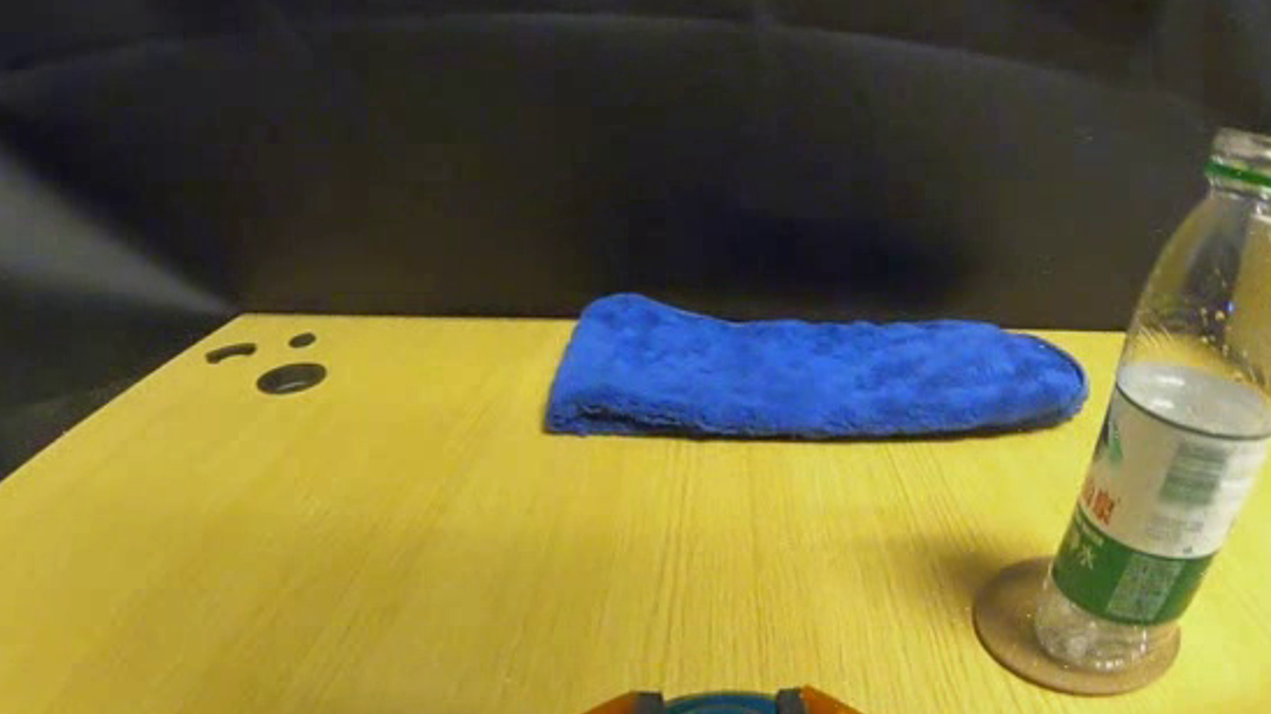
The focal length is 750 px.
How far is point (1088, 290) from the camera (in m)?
0.58
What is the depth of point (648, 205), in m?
0.53
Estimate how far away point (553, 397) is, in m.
0.46
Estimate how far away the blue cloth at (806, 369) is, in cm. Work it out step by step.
Physical size ≈ 34.6 cm
Edges: (561, 362), (1083, 377)
Size in the image = √((1083 − 561)² + (377 − 362)²) = 522 px
Distance = focal length × physical size / size in the image = 750 × 34.6 / 522 = 49.7 cm
